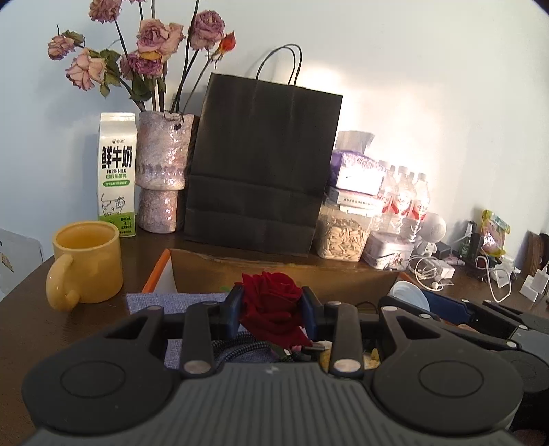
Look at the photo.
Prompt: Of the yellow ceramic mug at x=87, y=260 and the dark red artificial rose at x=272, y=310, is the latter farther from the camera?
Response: Nope

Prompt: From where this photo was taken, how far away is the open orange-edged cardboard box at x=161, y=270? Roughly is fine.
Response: 24 cm

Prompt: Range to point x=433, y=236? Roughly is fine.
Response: 59 cm

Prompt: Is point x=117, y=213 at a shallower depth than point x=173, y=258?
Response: Nope

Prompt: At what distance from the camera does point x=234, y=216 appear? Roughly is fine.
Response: 48 cm

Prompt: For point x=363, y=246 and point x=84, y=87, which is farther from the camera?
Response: Point x=363, y=246

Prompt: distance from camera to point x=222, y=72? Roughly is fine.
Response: 48 cm

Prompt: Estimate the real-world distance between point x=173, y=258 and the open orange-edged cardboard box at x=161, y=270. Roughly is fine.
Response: 4 cm

